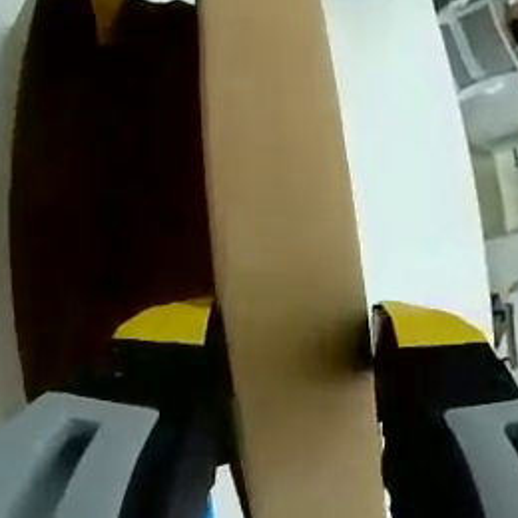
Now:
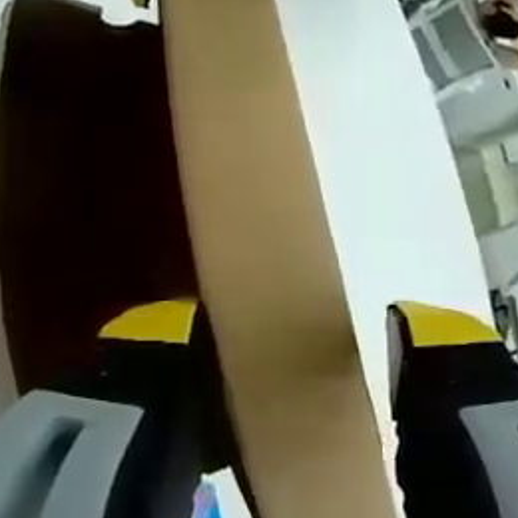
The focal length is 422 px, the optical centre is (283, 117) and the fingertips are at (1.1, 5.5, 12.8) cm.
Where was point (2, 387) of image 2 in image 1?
[6, 369]
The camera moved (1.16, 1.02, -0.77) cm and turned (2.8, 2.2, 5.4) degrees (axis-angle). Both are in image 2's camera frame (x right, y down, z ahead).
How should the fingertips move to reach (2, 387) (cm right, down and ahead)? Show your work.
In image 1: (6, 369)
Lens distortion: too large to triangulate
Estimated depth: about 17.7 cm
Right of the camera: about -17.4 cm
Down from the camera: about 16.8 cm
From the fingertips = (right, down, depth) - fingertips = (-17.4, 16.8, 17.7) - (1.1, 5.5, 12.8) = (-18.5, 11.3, 4.9) cm
Is that point where the fingertips would close? no
